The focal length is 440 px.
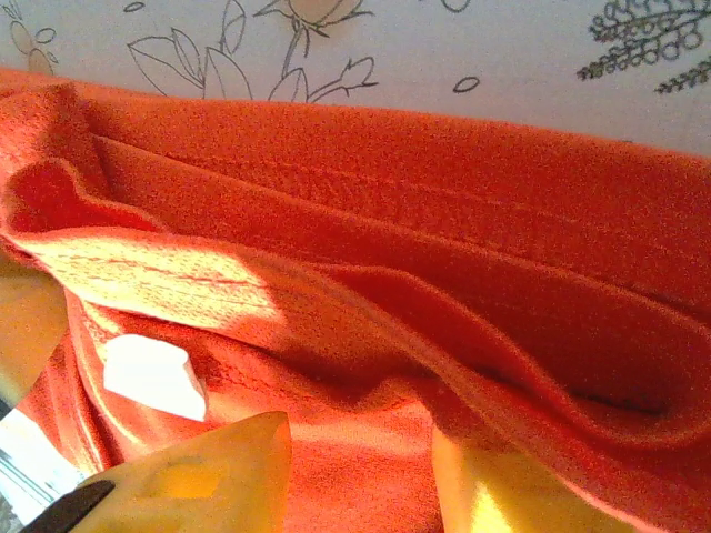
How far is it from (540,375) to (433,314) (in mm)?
19

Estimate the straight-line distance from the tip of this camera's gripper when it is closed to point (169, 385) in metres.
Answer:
0.045

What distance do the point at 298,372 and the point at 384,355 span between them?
0.83 inches

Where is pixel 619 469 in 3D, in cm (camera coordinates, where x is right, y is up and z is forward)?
(3.8, -3.0, 6.3)

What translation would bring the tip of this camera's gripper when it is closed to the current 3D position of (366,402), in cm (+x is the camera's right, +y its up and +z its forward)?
(0.0, 0.8, -0.7)

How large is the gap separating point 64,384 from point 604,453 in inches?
5.98

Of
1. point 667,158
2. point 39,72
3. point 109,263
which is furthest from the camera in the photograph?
point 39,72

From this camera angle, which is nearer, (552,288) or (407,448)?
(552,288)

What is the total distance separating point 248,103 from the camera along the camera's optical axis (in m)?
0.089

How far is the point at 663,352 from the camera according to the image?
65mm

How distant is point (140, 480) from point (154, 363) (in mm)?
35

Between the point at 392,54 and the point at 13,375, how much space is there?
139mm

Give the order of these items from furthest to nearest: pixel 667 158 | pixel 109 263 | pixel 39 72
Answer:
pixel 39 72
pixel 109 263
pixel 667 158

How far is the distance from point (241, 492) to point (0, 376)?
4.32 inches

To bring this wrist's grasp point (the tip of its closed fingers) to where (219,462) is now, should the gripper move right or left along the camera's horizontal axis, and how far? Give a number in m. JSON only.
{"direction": "left", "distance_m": 0.024}

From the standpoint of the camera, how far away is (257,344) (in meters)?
0.091

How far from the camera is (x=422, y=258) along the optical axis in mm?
76

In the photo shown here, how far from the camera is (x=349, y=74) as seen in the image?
0.080 meters

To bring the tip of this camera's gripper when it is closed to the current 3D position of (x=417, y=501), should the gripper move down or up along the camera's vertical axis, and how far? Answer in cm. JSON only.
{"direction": "down", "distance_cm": 2.0}

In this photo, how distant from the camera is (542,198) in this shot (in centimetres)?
6.8

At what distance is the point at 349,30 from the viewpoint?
76 millimetres

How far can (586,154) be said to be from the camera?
0.064 m

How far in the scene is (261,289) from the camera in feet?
0.258

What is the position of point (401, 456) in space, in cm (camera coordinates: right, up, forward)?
(1.0, -4.3, 9.7)

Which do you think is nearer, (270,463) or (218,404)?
(270,463)

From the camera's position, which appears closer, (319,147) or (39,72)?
(319,147)

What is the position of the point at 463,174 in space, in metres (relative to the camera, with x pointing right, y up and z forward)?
(0.018, 0.015, 0.072)
